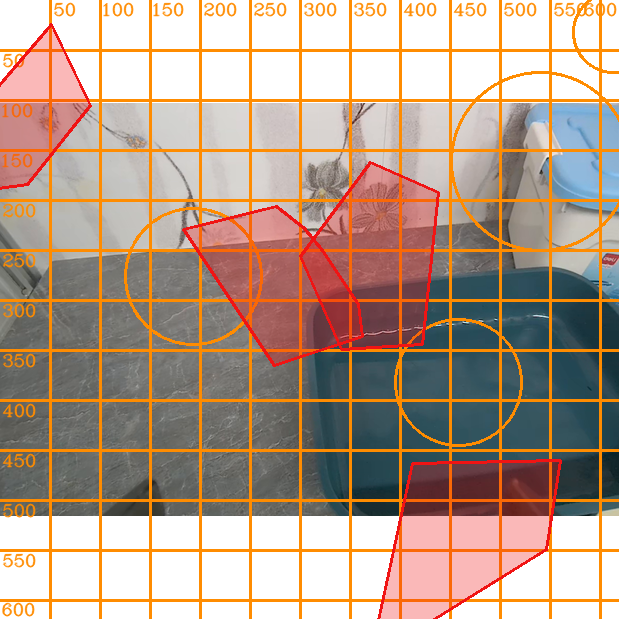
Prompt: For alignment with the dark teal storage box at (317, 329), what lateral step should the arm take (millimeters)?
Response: Left by 12 millimetres

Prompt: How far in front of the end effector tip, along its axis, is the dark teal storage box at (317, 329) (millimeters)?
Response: 279 millimetres

